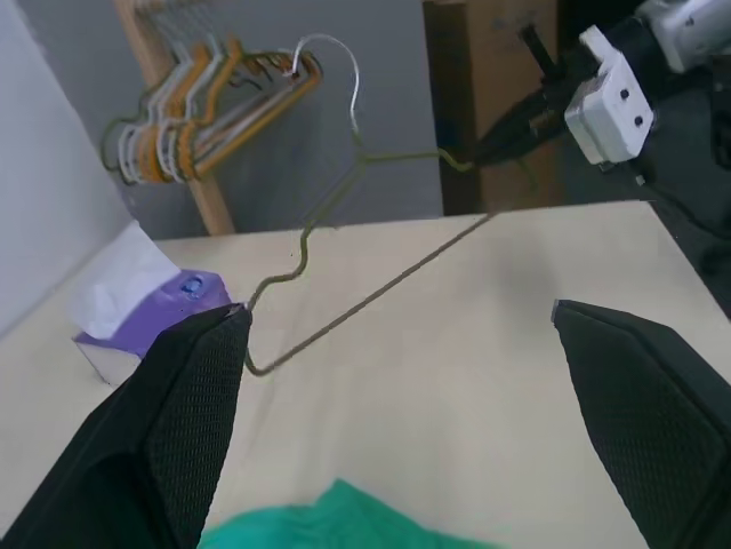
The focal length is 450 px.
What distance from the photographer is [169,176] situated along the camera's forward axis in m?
0.524

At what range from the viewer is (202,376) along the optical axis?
0.255 feet

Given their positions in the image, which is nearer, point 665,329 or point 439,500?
point 665,329

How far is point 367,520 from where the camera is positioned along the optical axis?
28.0 centimetres

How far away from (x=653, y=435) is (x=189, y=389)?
74 millimetres

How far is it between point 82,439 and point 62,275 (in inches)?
27.80

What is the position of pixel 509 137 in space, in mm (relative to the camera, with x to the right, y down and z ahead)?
(98, -95, 305)

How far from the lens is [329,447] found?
0.339 m

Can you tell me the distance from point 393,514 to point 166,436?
257 millimetres

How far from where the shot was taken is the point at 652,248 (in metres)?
0.450

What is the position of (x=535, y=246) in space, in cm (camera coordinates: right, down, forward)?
(18.6, -3.4, 49.3)

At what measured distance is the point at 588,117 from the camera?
0.787 feet

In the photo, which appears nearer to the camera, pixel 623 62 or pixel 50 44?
pixel 623 62

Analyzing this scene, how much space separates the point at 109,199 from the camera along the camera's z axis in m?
0.734

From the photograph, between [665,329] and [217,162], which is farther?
[217,162]

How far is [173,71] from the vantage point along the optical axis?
56.0 cm

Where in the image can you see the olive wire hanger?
[375,299]

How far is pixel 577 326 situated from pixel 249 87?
67.7cm
